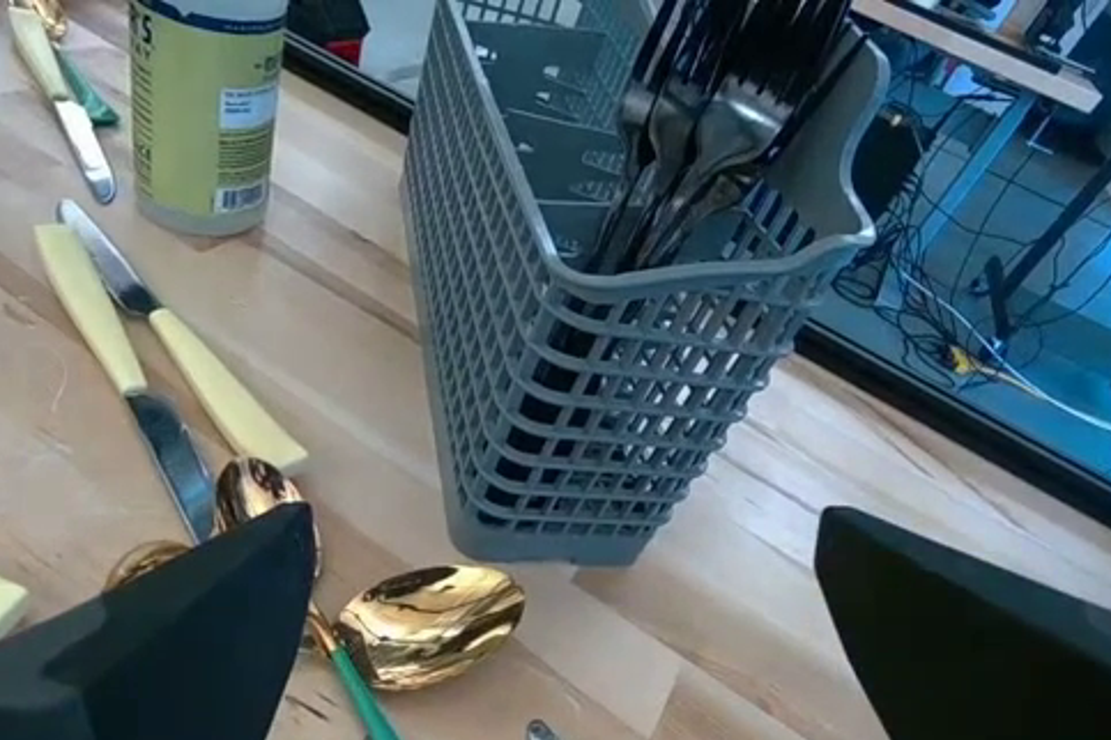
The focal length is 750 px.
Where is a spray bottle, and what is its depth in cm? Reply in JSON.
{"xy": [212, 104], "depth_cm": 34.7}
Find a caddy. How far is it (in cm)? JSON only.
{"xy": [610, 302], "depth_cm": 21.3}
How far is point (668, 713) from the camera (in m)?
0.268
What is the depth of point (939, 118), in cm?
226.2
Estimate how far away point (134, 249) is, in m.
0.371
